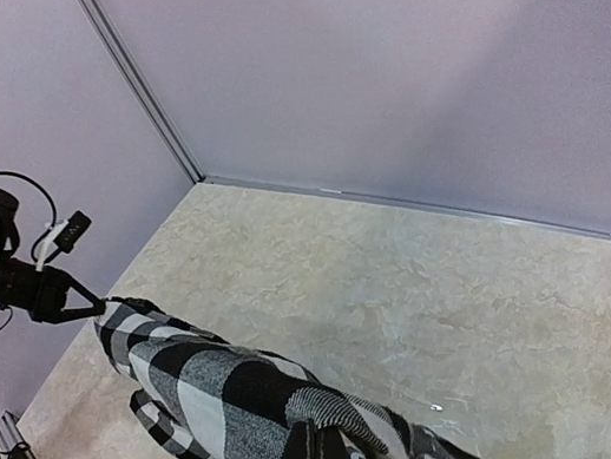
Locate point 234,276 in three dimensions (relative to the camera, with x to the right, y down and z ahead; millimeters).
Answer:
(-123, 81, 687)

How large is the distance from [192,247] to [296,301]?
29.0 centimetres

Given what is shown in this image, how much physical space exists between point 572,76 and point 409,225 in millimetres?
340

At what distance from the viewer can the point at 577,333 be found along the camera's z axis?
0.408 metres

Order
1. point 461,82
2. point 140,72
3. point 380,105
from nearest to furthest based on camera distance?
point 461,82, point 380,105, point 140,72

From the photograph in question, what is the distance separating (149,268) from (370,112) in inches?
21.13

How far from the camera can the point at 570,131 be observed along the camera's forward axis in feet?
1.374

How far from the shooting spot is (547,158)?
46.7 cm

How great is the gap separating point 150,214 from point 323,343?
22.54 inches

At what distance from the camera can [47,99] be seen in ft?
2.135

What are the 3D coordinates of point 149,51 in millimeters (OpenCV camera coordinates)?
(-313, -356, 711)

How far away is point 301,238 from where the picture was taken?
27.35 inches

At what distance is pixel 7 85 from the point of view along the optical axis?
57.5 centimetres

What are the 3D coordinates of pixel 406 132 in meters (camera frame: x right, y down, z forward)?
(0.149, -0.143, 0.571)

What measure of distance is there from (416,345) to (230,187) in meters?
0.558

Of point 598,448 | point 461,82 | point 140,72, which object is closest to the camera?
point 598,448

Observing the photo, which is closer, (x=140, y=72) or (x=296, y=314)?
(x=296, y=314)

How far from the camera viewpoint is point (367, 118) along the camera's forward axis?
59.0cm

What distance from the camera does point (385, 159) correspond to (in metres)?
0.635

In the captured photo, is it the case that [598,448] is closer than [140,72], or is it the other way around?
[598,448]

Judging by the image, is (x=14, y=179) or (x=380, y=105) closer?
(x=380, y=105)

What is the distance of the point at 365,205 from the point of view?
0.695 metres

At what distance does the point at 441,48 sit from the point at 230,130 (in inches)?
18.45
